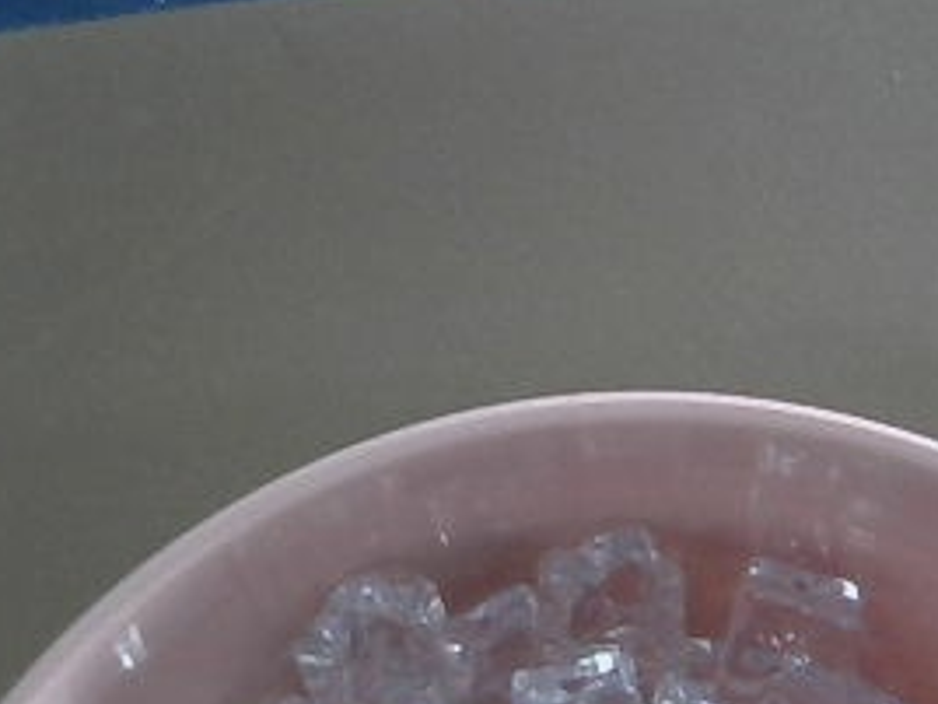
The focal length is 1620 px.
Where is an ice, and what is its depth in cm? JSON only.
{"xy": [379, 663], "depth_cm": 24.7}
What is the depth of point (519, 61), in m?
0.31
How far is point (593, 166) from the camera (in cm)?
30.5
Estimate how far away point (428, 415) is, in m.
0.30
